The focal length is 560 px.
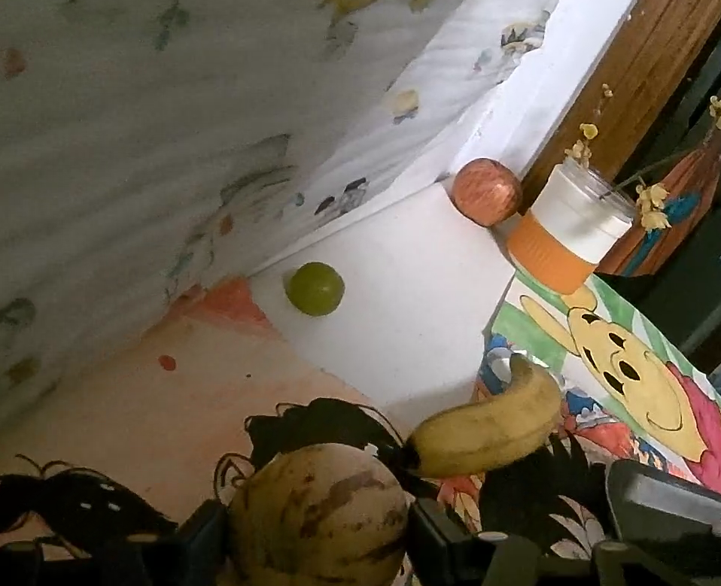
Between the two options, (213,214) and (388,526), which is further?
(213,214)

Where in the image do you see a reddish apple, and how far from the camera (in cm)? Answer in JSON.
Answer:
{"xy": [486, 190], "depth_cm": 49.6}

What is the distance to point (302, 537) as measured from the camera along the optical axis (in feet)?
0.383

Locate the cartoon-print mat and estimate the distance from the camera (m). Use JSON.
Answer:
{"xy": [176, 414], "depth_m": 0.186}

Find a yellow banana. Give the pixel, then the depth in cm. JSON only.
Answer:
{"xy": [485, 433], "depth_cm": 22.4}

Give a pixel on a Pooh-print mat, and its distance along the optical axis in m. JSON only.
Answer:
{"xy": [620, 369], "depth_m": 0.442}

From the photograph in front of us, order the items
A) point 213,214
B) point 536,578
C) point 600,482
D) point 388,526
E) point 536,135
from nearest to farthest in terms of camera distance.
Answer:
1. point 536,578
2. point 388,526
3. point 213,214
4. point 600,482
5. point 536,135

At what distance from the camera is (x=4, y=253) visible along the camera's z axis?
0.260 ft

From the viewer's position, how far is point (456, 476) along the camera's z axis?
21.9cm

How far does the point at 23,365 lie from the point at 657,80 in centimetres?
56.5

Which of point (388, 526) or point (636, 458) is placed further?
point (636, 458)

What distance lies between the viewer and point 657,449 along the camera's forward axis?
35.7 cm

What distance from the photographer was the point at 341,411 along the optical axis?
0.235 meters

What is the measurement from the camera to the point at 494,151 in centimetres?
56.2

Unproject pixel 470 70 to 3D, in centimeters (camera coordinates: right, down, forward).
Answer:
(5.8, -11.6, 27.0)

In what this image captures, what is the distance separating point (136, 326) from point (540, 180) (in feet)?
1.586

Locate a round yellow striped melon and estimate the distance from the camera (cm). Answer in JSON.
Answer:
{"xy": [319, 535], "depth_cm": 11.6}

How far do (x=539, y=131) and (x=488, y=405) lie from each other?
1.287 feet

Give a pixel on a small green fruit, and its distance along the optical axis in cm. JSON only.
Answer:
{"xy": [315, 288], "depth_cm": 27.2}

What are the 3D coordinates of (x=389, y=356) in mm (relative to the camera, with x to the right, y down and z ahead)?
(15, 32, 284)

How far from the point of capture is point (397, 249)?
383 mm

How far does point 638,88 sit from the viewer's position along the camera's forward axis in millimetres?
479

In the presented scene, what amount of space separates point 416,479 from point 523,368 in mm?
96
